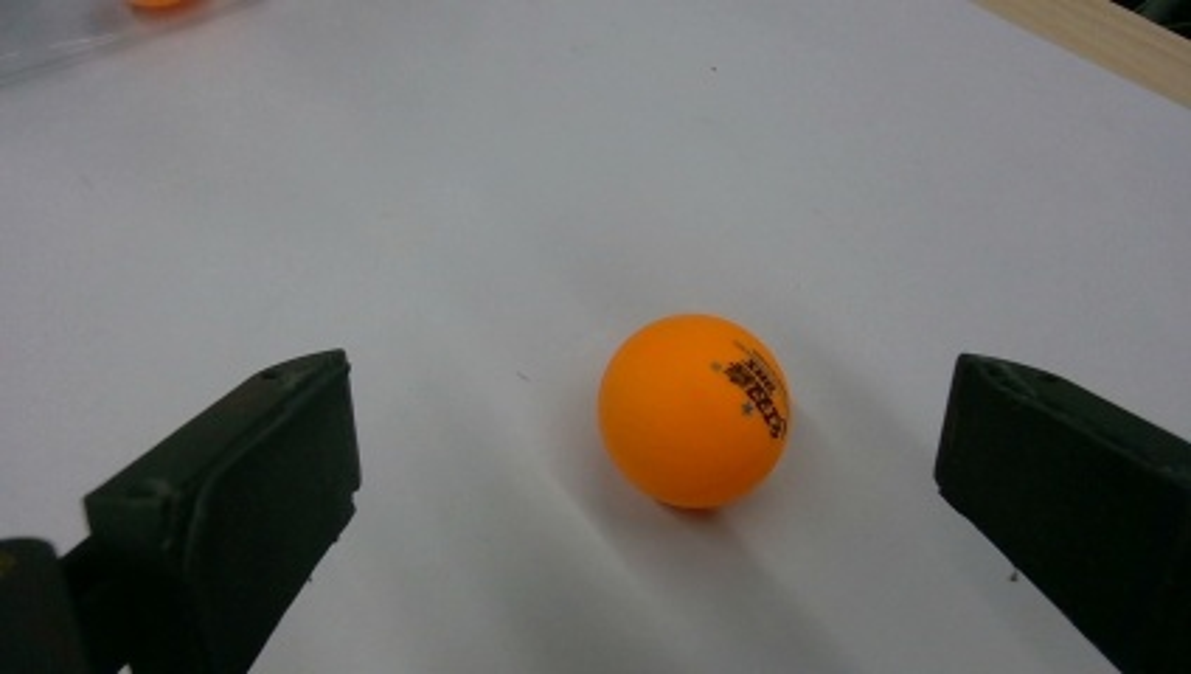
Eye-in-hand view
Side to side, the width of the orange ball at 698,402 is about 1.5 inches.
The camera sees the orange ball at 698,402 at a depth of 4.3 inches.
